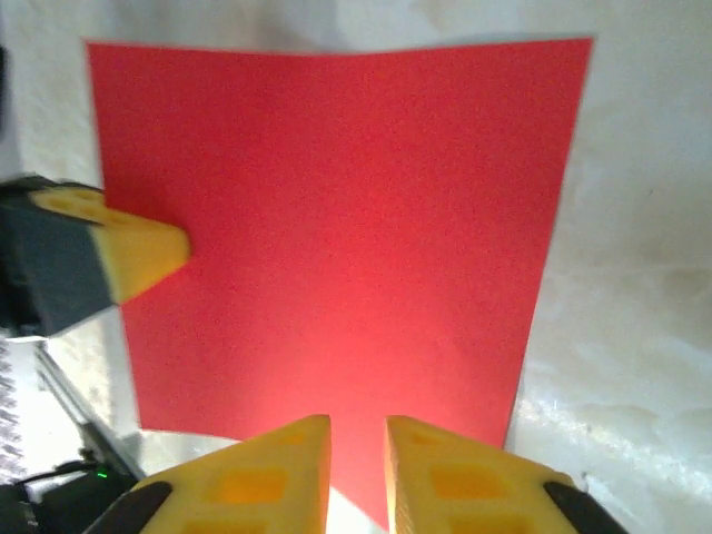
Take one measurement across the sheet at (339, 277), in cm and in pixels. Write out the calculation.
Physical span: about 19.4 cm
Edges: (338, 56), (341, 493)
Span in the image = sqrt((341 - 338)^2 + (493 - 56)^2) = 437 px
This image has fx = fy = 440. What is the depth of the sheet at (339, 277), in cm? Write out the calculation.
Depth = focal length * physical span / span in the image = 440 * 19.4 / 437 = 19.5 cm
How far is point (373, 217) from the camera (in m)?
0.169
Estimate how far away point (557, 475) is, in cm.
6.6
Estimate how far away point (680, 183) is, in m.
0.104
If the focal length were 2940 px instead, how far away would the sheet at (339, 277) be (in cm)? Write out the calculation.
Depth = focal length * physical span / span in the image = 2940 * 19.4 / 437 = 130.5 cm
